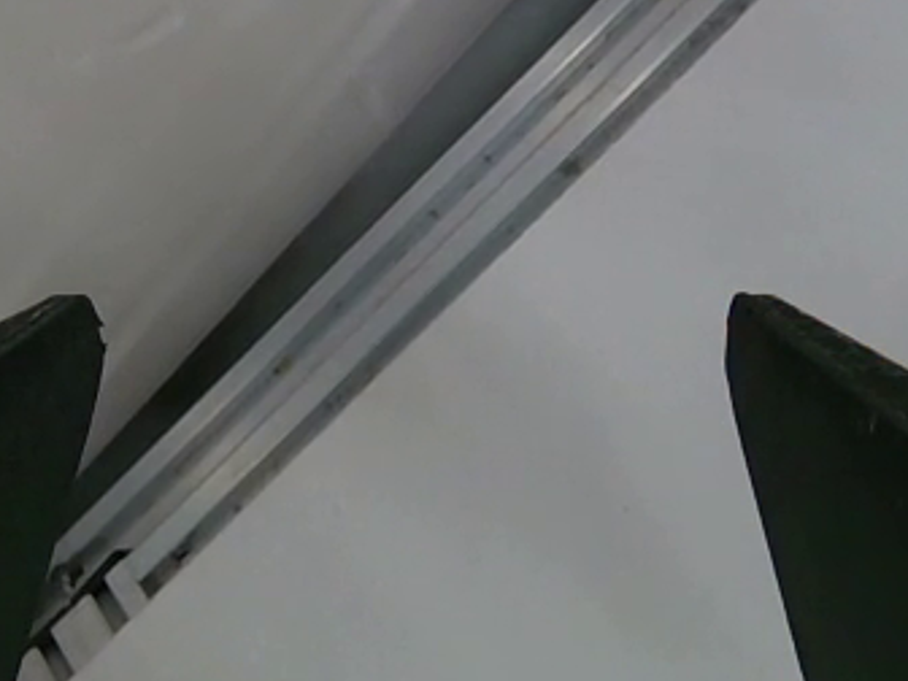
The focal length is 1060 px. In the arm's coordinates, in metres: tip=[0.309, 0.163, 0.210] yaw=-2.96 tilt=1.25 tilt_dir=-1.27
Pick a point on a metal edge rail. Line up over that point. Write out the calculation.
Metal edge rail: at (649, 85)
Spot straight below the gripper: (632, 453)
Offset right in the image: about 0.013 m
Offset up in the image: about 0.123 m
Image right, in the arm's axes = (cos(yaw), sin(yaw)) = (cos(-2.96), sin(-2.96)) = (-0.984, -0.181)
Image up, in the arm's axes = (-sin(yaw), cos(yaw)) = (0.181, -0.984)
Move = offset right * image right + offset up * image up = 0.013 * (-0.984, -0.181) + 0.123 * (0.181, -0.984) = (0.009, -0.123) m
Target = tip + move = (0.309, 0.163) + (0.009, -0.123) = (0.318, 0.040) m
Distance to move = sqrt(0.009^2 + (-0.123)^2) = 0.123 m
Lined up to begin with (within 0.02 m)? 0.123 >= 0.02, so no
